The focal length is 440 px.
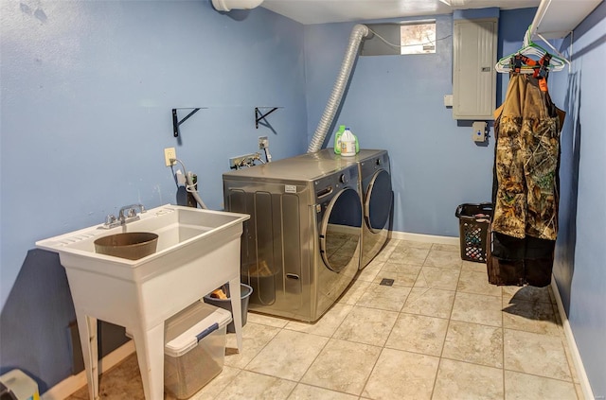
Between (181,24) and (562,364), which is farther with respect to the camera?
(181,24)

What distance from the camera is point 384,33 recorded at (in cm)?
390

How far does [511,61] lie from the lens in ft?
7.92

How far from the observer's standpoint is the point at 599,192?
5.74ft

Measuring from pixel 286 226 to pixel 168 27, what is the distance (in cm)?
132

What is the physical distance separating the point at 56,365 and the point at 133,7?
179 centimetres

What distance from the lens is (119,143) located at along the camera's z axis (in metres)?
2.23

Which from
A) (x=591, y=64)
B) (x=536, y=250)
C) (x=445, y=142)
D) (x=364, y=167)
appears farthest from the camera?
(x=445, y=142)

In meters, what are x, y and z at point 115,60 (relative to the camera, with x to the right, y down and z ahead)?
(-0.93, -0.70, 2.19)

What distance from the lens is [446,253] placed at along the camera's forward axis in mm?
3799

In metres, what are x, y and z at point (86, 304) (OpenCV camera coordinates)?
(-0.91, 0.44, 1.86)

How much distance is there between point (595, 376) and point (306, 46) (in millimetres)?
3399

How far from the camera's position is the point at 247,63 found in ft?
10.6

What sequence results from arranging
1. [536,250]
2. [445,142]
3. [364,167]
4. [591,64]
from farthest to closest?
[445,142]
[364,167]
[536,250]
[591,64]

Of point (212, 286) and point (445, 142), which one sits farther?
point (445, 142)

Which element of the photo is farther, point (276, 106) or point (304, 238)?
point (276, 106)

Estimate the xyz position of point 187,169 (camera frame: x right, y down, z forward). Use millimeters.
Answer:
(-702, -183, 2662)

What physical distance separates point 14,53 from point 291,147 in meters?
2.46

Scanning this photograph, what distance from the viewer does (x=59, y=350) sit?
2004 mm

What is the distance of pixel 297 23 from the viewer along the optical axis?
397cm

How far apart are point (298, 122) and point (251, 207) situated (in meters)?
1.65

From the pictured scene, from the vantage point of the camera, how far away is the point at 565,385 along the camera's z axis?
201 centimetres

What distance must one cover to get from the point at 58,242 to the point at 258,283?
1.22 metres
